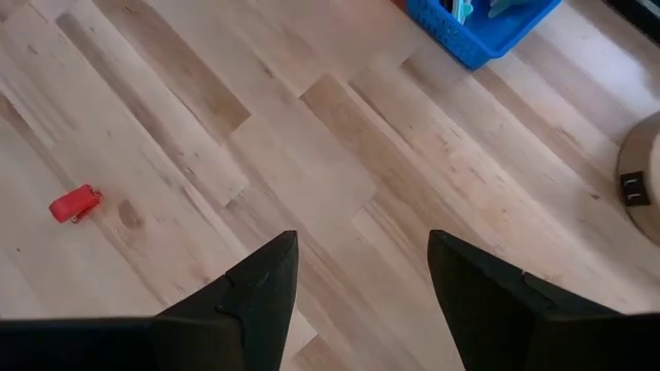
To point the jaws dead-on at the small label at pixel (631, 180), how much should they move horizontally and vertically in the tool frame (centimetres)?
23.6 centimeters right; 3.8 centimeters down
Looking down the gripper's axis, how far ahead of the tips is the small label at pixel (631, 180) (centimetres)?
16.5 centimeters
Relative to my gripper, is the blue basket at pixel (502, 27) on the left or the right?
Right
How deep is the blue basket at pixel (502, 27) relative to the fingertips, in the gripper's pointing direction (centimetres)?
25.5 centimeters
